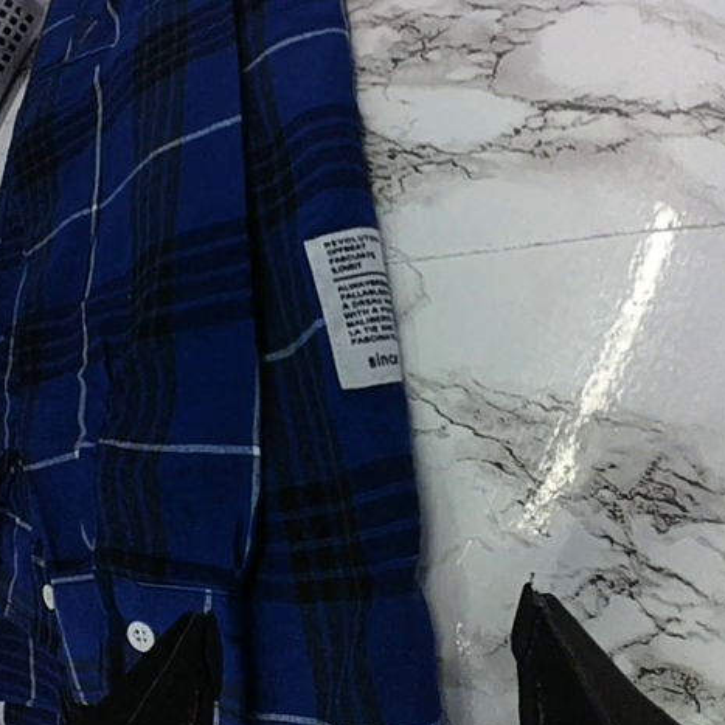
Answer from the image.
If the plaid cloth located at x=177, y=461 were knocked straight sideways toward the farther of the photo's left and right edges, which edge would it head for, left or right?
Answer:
right
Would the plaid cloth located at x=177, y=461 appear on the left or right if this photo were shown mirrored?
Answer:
right
